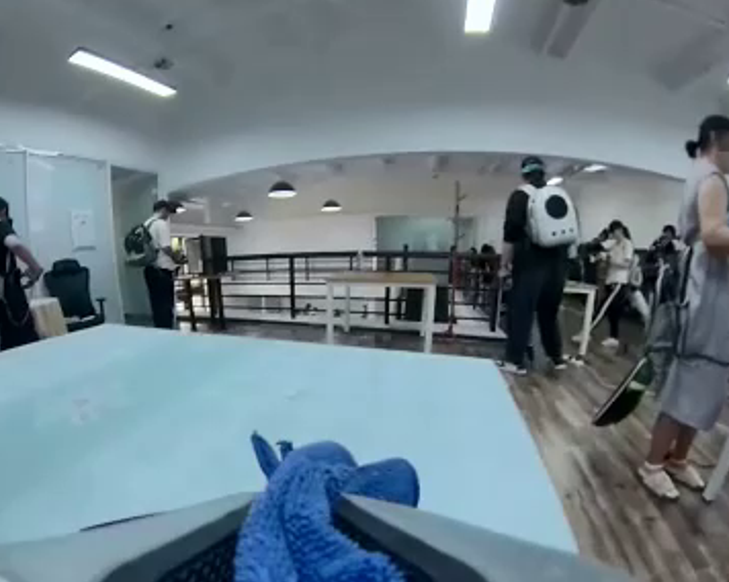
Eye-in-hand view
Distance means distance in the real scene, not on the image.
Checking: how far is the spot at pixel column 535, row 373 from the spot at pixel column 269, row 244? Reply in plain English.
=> That's roughly 15.7 feet.
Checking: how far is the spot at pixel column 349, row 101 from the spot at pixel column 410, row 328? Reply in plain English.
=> That's roughly 9.4 feet.
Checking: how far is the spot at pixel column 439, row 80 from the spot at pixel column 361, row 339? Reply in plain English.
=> That's roughly 10.3 feet.
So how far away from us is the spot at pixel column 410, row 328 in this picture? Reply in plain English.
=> Roughly 12.6 feet from the viewpoint.
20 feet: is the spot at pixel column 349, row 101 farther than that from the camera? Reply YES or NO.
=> NO.
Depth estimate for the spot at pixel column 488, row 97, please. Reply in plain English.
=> Estimated at 11.0 feet.
